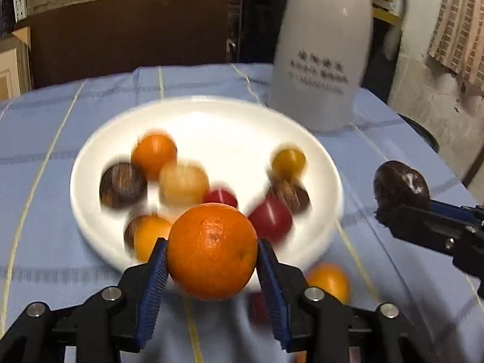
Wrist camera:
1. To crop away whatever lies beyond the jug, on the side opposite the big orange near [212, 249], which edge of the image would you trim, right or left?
right
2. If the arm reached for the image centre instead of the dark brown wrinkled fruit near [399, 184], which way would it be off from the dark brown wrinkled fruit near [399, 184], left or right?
left
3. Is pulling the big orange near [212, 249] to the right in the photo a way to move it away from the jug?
no
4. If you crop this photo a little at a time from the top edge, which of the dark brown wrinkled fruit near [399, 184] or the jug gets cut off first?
the jug
